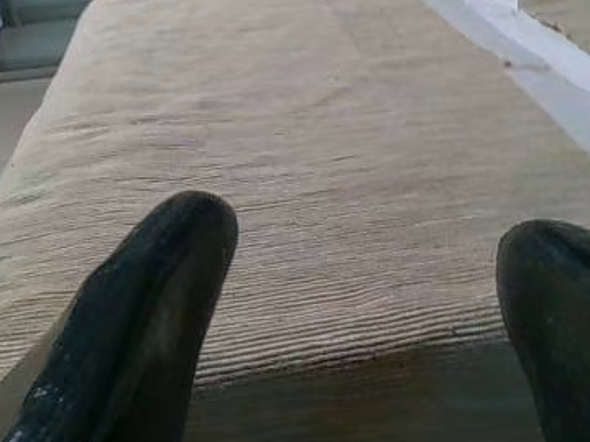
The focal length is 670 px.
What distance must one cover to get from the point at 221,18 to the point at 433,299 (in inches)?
8.74

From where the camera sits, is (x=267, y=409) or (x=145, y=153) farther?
(x=145, y=153)

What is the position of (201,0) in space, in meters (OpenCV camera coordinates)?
(-0.050, -0.117, 0.351)

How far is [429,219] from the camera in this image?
0.17 m

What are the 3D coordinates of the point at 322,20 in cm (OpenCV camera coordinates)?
(1.3, -9.5, 31.2)

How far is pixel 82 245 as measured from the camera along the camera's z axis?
0.17 m

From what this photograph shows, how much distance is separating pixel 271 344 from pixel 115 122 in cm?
12.5

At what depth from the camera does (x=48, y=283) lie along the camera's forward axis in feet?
0.54

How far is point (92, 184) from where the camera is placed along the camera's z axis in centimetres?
20.1

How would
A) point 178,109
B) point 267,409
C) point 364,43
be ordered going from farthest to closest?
point 364,43 > point 178,109 > point 267,409

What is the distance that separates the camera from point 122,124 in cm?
23.3

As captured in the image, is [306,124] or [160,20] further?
[160,20]

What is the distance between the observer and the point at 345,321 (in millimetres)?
145

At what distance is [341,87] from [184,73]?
0.217ft

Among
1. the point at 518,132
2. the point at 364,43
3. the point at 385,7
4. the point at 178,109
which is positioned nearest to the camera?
the point at 518,132

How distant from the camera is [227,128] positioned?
0.739ft

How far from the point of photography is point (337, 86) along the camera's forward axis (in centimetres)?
24.8

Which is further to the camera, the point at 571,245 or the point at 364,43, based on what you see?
the point at 364,43

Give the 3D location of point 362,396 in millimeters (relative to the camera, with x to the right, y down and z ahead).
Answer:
(14, 37, 144)

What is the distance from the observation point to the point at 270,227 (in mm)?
176

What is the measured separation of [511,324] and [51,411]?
0.216ft
